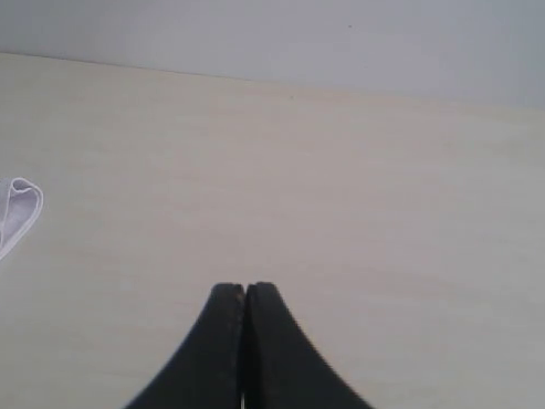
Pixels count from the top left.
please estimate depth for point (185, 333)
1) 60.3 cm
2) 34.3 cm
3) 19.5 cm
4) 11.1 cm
2)
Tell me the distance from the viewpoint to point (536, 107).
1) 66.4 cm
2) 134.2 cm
1)
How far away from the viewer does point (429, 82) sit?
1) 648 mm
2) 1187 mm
1)
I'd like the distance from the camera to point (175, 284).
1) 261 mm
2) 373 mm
2)
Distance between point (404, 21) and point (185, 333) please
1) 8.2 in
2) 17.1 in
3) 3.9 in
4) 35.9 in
2)
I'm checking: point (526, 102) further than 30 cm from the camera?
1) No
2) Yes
2)
